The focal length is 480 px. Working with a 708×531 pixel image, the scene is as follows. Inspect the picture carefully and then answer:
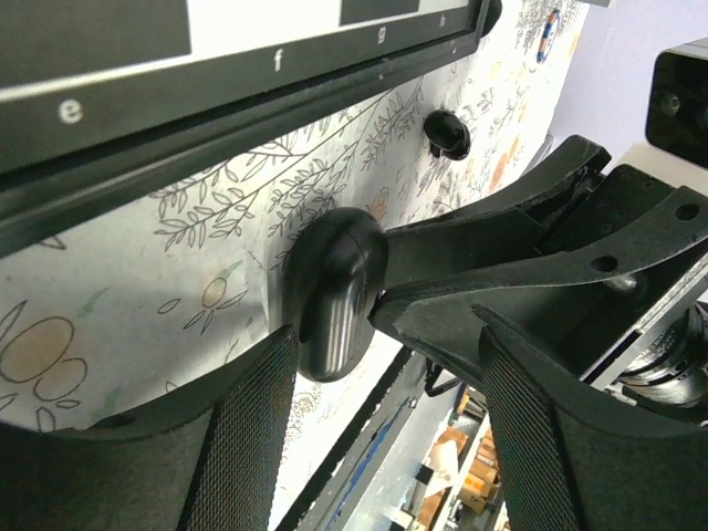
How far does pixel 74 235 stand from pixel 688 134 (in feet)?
0.700

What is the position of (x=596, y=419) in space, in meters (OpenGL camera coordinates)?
(0.038, -0.024, -0.070)

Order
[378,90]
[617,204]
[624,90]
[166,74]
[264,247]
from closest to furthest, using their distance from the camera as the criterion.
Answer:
[166,74] < [378,90] < [264,247] < [617,204] < [624,90]

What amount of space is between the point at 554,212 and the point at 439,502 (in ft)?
12.701

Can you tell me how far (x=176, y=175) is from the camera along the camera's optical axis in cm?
6.9

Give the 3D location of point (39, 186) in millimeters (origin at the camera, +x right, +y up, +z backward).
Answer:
(-33, 8, -54)

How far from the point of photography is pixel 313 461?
26.0 centimetres

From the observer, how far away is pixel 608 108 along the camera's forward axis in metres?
0.601

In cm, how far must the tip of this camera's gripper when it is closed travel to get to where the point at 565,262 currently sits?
6.3

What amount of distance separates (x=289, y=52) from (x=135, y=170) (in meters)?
0.034

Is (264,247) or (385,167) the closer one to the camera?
(264,247)

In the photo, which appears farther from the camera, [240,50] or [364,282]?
[364,282]

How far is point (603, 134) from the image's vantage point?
0.625m

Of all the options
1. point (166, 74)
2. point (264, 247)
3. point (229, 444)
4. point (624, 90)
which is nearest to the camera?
point (166, 74)

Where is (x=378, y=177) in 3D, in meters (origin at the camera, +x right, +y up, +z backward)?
(0.010, 0.034, -0.187)

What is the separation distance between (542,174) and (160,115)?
0.174 m

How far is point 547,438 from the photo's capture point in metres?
0.082

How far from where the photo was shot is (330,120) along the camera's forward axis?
0.140 m

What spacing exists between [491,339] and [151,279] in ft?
0.281

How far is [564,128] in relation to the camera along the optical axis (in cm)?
65.2

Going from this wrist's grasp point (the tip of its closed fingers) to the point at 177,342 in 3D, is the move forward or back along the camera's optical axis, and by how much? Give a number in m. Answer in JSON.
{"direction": "back", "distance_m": 0.028}

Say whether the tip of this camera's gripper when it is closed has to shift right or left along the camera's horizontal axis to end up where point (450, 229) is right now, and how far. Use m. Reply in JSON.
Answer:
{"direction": "right", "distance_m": 0.027}

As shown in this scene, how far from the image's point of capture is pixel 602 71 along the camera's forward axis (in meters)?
0.580

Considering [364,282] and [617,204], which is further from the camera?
[617,204]

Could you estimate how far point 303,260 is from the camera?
0.483 ft

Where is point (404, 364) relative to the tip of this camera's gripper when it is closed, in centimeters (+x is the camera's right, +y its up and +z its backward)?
(2.8, -5.7, -21.9)

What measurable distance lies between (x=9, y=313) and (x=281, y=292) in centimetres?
8.2
